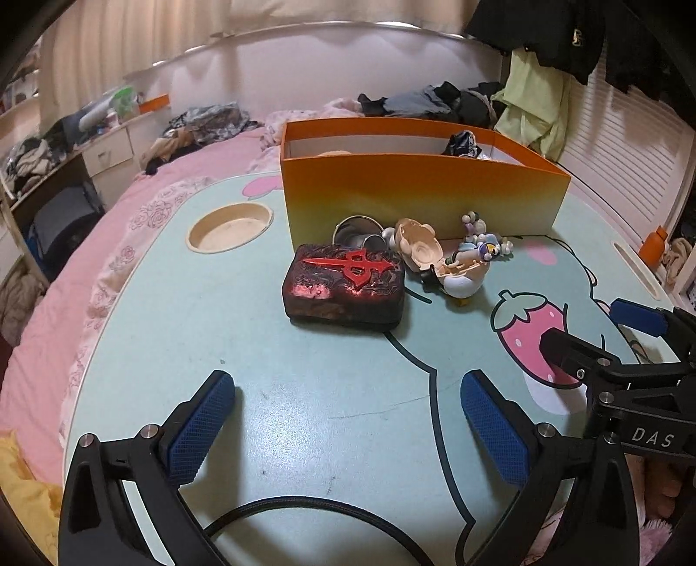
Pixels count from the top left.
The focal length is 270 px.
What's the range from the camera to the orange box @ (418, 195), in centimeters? Around 15.6 cm.
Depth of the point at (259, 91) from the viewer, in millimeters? 1020 mm, roughly.
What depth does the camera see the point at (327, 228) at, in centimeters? 16.4 cm, roughly.
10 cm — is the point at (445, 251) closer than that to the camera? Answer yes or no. No.
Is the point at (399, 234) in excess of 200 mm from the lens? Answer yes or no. No.
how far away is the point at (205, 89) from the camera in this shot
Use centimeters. Somewhere near 94.6 cm.
